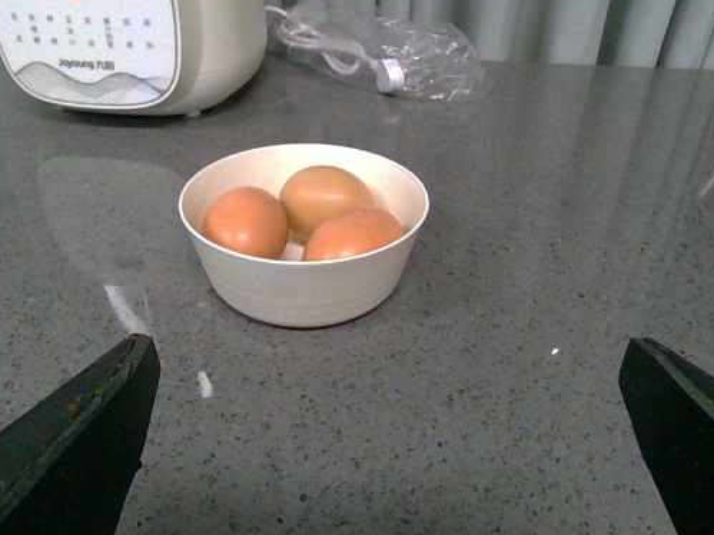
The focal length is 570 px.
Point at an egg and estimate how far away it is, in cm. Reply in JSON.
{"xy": [248, 221], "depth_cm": 26.8}
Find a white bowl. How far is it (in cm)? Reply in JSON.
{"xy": [285, 292], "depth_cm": 24.1}
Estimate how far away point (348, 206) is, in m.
0.289
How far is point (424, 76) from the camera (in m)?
0.544
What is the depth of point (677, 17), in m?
0.662
